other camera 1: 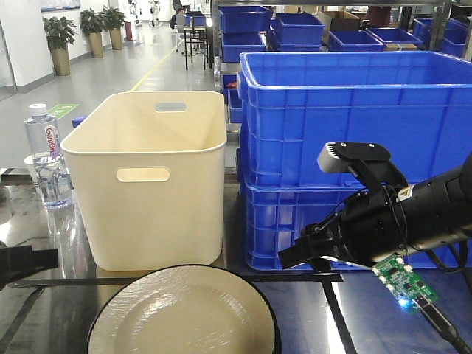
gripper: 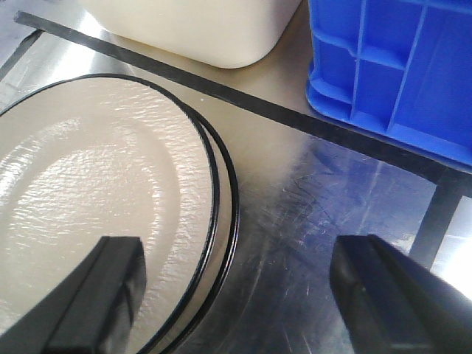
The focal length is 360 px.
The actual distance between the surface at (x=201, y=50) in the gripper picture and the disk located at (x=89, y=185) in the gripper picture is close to 16 cm.
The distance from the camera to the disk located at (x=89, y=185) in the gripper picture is 28 cm.
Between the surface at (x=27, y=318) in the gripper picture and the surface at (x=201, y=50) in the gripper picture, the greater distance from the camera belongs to the surface at (x=201, y=50) in the gripper picture.
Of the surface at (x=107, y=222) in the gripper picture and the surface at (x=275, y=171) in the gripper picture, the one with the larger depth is the surface at (x=275, y=171) in the gripper picture.
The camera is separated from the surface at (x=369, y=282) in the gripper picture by 9 cm.
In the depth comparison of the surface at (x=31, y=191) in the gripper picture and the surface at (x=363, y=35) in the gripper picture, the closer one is the surface at (x=363, y=35) in the gripper picture.
